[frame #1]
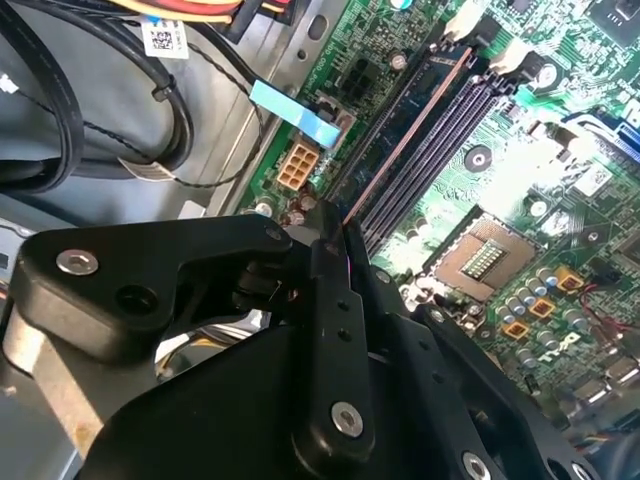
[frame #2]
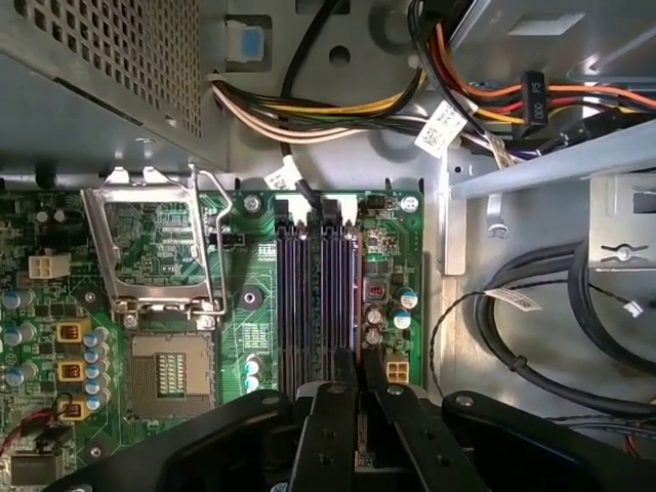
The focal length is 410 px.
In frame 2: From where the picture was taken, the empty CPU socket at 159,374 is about 7 inches away.
